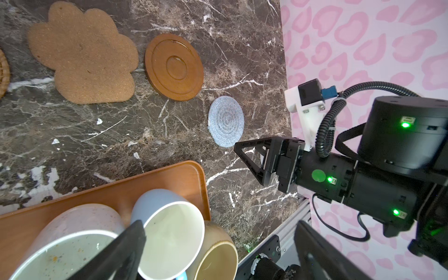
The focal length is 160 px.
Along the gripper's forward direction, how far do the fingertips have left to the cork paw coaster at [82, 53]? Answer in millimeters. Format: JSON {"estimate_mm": 178}
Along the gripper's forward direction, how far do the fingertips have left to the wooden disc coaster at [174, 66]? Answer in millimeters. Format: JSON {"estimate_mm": 248}
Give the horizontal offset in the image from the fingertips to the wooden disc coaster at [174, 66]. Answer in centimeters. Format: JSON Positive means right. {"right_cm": -7.5}
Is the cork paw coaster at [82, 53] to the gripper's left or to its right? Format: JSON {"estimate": "left"}
